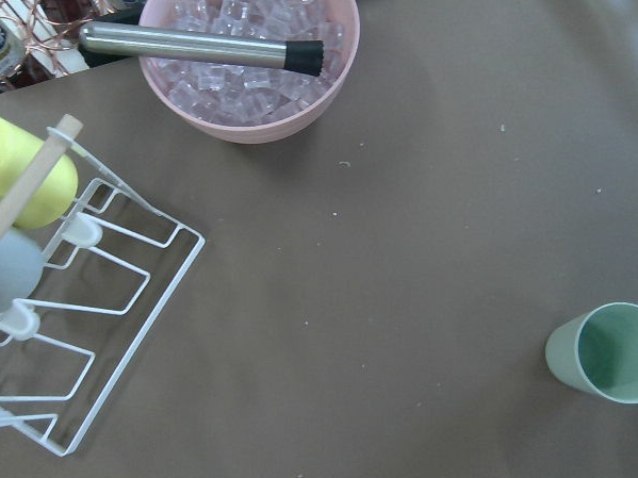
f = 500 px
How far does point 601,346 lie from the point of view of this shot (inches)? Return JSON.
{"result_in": 18}
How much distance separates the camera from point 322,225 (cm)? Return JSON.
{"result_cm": 49}
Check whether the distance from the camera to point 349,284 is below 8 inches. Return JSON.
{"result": false}
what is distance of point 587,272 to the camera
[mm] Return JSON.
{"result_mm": 476}
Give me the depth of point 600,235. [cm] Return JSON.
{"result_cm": 48}
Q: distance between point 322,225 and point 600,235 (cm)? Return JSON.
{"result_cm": 27}
